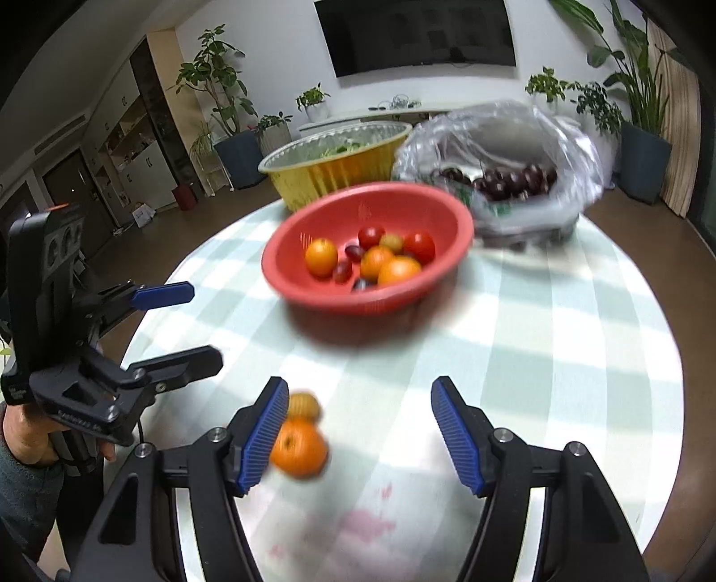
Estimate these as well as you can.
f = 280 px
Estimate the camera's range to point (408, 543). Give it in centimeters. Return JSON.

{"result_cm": 11.4}

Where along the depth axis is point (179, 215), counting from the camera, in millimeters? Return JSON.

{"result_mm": 2447}

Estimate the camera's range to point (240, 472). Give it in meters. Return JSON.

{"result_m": 0.064}

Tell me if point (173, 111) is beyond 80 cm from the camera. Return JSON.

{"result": true}

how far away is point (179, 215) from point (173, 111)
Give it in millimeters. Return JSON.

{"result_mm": 1196}

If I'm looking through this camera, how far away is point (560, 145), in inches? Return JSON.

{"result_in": 6.4}

